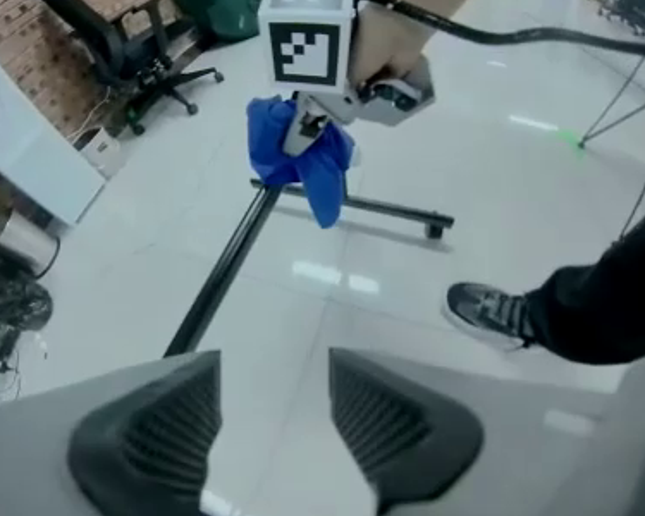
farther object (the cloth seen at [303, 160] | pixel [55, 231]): pixel [55, 231]
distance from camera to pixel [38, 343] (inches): 24.2
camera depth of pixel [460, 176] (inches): 28.0
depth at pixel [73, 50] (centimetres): 71.7
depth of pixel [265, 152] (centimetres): 28.7
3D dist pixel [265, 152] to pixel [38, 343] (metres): 1.147
